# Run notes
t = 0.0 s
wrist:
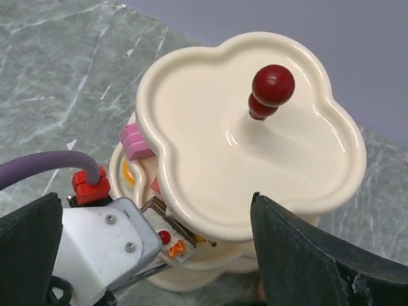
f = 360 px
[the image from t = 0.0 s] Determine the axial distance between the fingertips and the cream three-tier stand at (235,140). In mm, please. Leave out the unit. 131
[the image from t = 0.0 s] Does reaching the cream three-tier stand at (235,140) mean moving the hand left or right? right
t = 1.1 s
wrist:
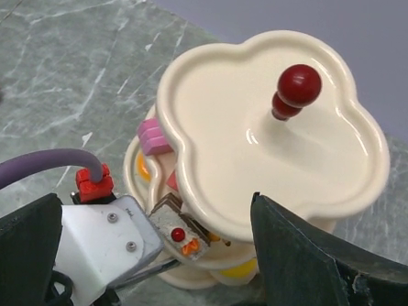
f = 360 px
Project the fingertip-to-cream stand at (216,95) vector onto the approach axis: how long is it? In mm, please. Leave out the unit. 166
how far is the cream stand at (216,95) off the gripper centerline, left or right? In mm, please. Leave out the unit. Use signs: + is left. -47
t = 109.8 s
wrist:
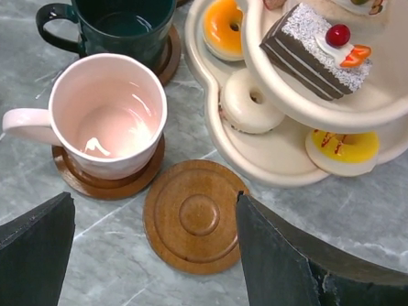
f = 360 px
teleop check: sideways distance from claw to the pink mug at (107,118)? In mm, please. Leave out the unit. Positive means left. +55
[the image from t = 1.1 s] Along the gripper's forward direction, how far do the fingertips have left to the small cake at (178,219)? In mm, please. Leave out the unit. 96
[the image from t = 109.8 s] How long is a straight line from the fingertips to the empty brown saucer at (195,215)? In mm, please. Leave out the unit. 207
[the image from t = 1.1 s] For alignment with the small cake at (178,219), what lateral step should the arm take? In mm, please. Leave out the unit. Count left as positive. -15
